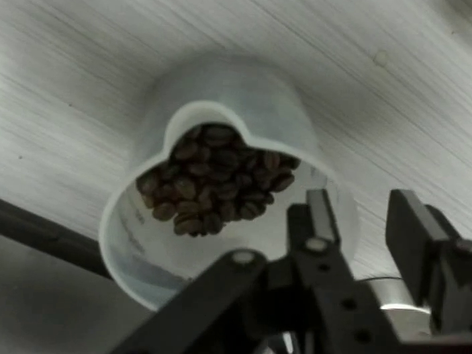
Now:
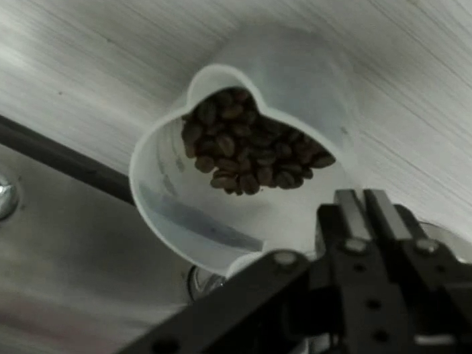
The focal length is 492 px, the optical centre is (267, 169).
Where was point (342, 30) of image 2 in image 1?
[310, 92]
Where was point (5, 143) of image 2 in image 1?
out of view
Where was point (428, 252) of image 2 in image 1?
on the gripper
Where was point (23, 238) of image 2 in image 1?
out of view
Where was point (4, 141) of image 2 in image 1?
out of view
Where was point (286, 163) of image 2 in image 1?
moved
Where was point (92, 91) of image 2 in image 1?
[53, 155]
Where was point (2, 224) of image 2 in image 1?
out of view
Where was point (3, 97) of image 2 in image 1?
out of view
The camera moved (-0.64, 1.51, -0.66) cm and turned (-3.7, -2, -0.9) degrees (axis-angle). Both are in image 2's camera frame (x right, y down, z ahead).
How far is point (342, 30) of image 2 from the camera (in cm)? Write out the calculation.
Match in image 1: (310, 92)
Lens distortion: small
With the camera's turn undone = (310, 92) rotated by (3.7, 2, 0.9) degrees = (329, 60)
Shift in y = 60 - 30 = 30 px
Pixels from centre = 60 - 169 = -109 px
Depth = (focal length * move down - pixels from centre * move ahead) / shift = (492 * 1.51 - (-109) * (-0.66)) / 30 = (742.92 - 71.94) / 30 = 670.98 / 30 = 22.4 cm
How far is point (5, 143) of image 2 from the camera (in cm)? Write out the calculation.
Match in image 1: out of view, so can't triangulate
Depth by eye ≈ 22.0 cm
